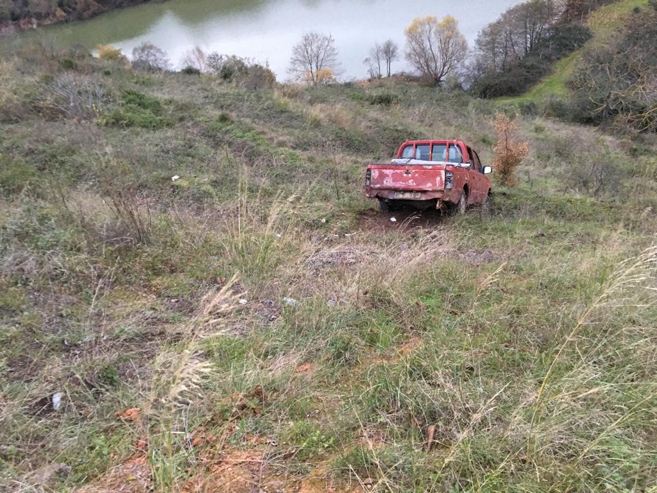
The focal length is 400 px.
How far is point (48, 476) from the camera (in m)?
1.938
